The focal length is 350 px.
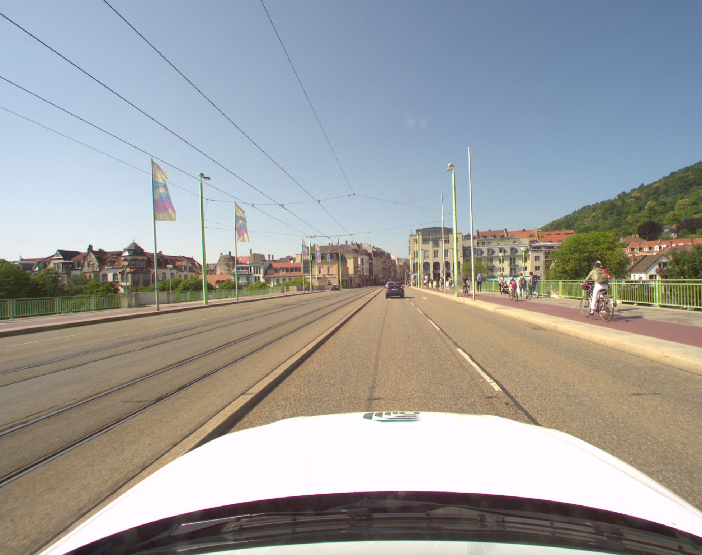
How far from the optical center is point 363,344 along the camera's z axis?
8.46m

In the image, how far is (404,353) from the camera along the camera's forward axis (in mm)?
7190

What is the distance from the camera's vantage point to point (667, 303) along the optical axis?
11.4 m

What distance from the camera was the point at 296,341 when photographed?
859 centimetres

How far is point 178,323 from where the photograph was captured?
16.2 m

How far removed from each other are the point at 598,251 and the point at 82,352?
67948mm

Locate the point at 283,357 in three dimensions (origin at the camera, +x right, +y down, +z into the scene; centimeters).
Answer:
(-126, 153, 688)

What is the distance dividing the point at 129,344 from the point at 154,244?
16323 millimetres

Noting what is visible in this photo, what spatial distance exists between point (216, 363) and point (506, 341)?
6.38 metres

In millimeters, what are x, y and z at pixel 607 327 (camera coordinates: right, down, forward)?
(6568, 1274, 8248)

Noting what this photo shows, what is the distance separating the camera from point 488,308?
54.0 ft

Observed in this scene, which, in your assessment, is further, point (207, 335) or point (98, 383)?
point (207, 335)

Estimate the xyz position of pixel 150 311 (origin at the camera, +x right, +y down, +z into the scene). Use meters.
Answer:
(-12.63, 2.18, 23.69)

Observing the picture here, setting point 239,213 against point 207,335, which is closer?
point 207,335

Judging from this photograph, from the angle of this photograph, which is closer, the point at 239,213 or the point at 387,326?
the point at 387,326

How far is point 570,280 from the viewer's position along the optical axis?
1817cm

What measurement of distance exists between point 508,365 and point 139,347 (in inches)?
339

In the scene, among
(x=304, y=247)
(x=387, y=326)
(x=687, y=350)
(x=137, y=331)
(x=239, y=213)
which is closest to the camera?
(x=687, y=350)

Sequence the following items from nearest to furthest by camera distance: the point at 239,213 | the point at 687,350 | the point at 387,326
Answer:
1. the point at 687,350
2. the point at 387,326
3. the point at 239,213

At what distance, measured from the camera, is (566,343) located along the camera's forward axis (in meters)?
7.67

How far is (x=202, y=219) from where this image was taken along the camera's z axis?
99.7 ft

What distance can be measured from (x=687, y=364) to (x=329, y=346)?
6665 mm

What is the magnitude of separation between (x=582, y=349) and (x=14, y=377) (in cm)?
1059
